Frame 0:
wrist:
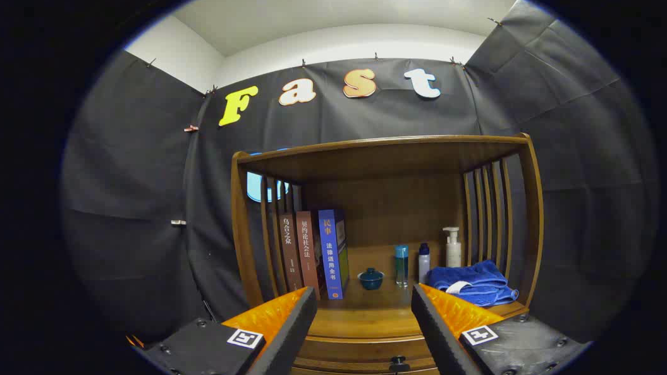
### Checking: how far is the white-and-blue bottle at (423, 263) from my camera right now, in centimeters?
53.2

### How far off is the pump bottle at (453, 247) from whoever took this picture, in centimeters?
52.6

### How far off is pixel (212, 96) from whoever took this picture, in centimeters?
124.9

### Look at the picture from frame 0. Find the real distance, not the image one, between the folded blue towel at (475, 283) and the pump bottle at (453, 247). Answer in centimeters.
22.3

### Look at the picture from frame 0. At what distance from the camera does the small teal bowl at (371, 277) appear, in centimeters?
53.0

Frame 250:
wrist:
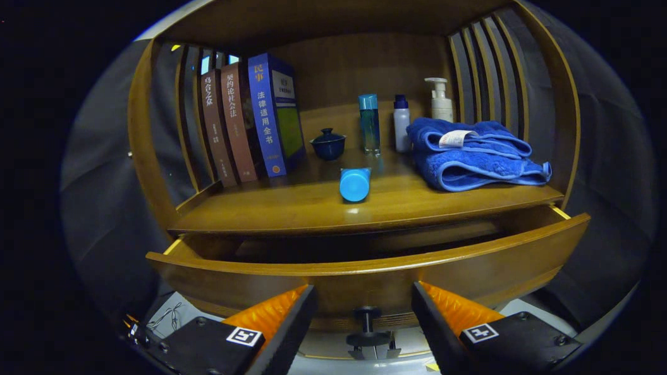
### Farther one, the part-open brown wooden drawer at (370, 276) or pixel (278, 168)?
pixel (278, 168)

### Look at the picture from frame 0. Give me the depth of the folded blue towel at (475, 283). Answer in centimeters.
31.4

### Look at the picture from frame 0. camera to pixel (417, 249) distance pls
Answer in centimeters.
63.3

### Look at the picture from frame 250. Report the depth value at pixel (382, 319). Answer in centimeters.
12.7

